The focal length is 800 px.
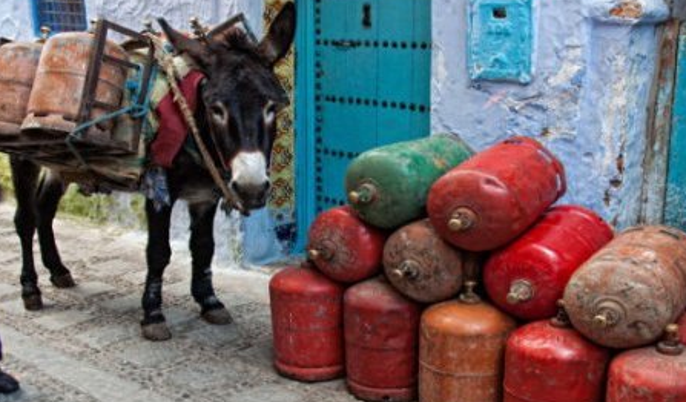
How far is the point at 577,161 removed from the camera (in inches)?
168

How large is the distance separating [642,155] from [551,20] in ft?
2.90

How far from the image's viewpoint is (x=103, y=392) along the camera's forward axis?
157 inches

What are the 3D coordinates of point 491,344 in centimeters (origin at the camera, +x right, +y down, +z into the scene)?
(62, 60, 332)

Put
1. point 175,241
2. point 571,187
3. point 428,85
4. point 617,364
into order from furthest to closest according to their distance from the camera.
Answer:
point 175,241 > point 428,85 > point 571,187 > point 617,364

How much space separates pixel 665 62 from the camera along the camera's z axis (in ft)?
13.8

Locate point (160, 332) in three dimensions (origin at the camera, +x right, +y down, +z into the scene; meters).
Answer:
(-1.06, 0.76, 4.64)

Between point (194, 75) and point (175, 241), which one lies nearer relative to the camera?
point (194, 75)

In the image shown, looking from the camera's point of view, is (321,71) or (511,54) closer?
(511,54)

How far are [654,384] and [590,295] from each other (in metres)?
0.38

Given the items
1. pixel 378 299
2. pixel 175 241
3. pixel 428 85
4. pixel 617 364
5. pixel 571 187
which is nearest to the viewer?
pixel 617 364

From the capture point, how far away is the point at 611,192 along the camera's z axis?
420cm

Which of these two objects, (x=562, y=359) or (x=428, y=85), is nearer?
(x=562, y=359)

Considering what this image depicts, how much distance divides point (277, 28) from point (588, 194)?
191 cm

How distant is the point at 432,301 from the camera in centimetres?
354

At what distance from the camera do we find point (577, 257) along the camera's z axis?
331 cm

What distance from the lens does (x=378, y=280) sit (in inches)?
147

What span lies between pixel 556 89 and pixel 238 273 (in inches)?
109

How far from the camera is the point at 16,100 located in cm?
453

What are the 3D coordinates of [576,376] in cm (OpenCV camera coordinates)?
(89, 67, 304)

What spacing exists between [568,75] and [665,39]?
0.55 m

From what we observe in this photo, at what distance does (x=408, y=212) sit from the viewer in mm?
3588

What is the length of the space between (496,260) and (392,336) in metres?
0.64
